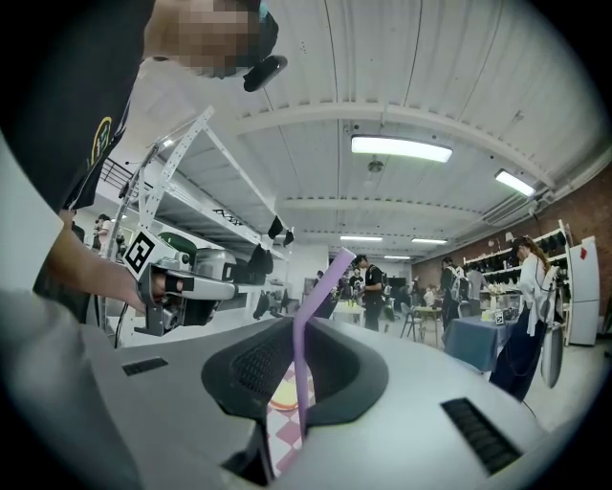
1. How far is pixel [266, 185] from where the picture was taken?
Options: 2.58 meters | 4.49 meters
2.58 meters
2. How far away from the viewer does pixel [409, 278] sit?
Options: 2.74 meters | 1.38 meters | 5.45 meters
5.45 meters
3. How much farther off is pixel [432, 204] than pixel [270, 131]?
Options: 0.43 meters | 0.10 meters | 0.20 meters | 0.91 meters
0.91 meters
